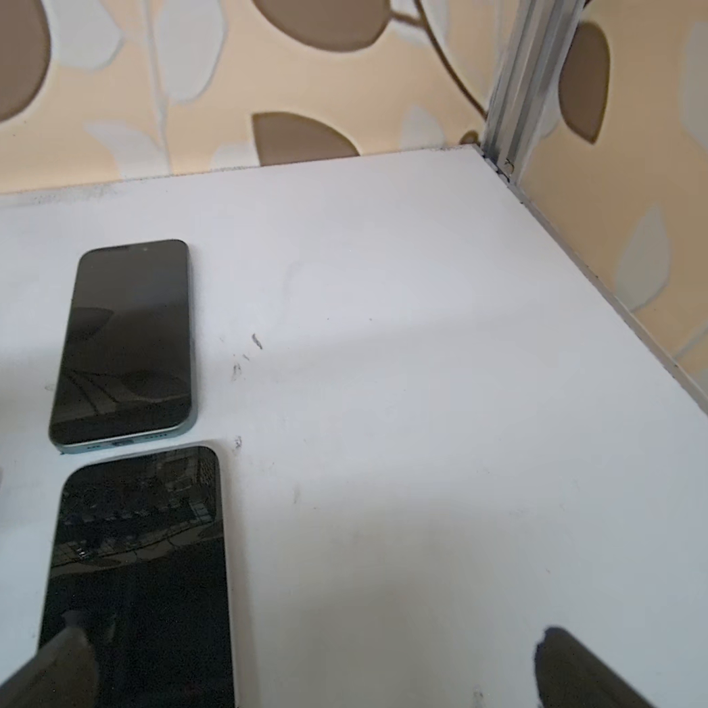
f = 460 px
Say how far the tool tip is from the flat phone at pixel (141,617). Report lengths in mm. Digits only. 111
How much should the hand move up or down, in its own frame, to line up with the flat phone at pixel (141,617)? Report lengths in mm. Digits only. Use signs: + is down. 65
